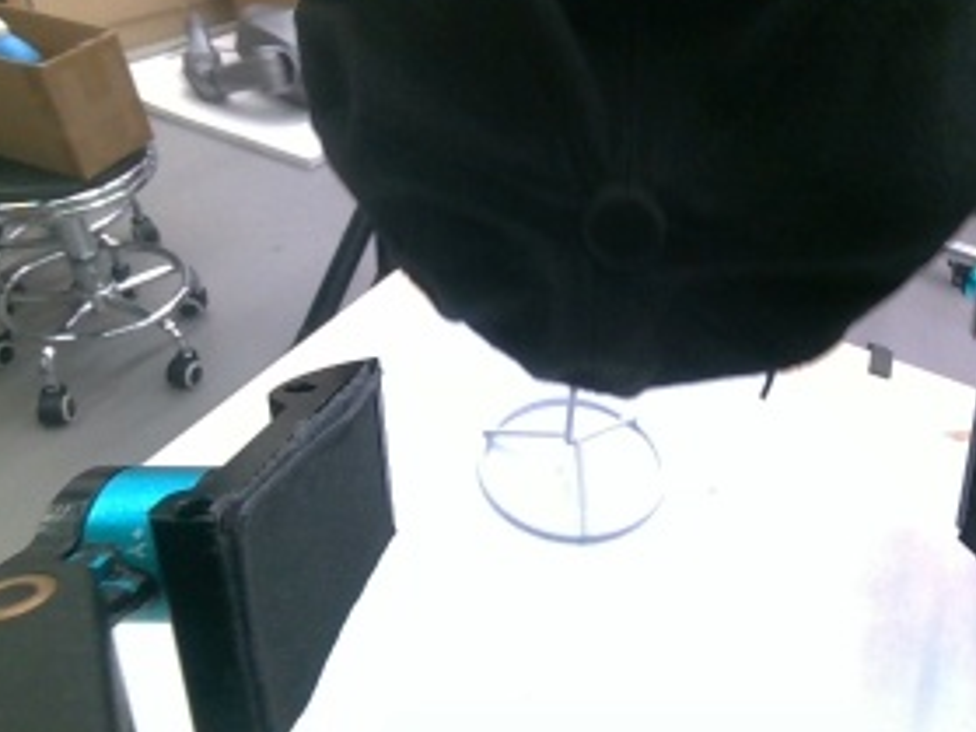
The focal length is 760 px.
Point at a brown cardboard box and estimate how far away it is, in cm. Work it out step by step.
Position in the image: (54, 113)
Edge pixels: (3, 155), (38, 16)
Apparent size = √((38 - 3)² + (155 - 16)²) = 143 px
True size ≈ 21.5 cm
Depth = focal length · true size / apparent size = 760 · 21.5 / 143 = 114.3 cm
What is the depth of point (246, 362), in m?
1.503
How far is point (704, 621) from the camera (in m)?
0.470
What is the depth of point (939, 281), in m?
2.065
